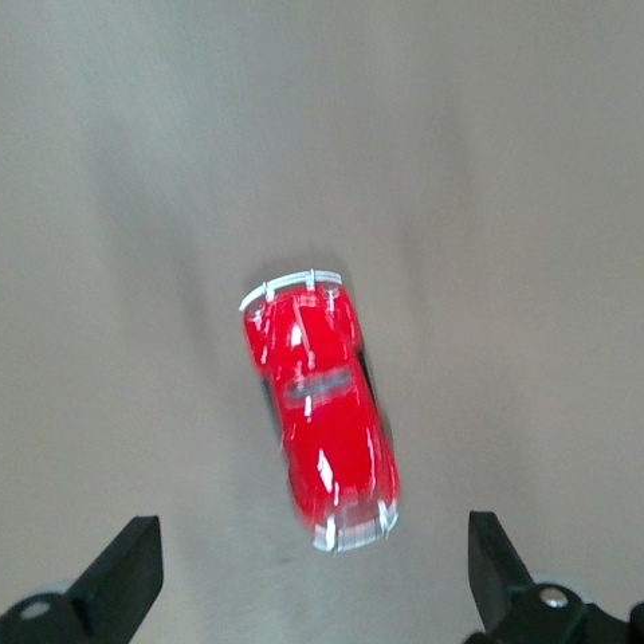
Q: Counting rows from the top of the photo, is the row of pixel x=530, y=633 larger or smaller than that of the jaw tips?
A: larger
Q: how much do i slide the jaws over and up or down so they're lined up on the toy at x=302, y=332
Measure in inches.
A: left 0.4 inches; up 2.2 inches
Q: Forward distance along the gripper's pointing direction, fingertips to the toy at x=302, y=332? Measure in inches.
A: about 2.0 inches
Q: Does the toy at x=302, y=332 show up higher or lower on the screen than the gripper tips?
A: higher
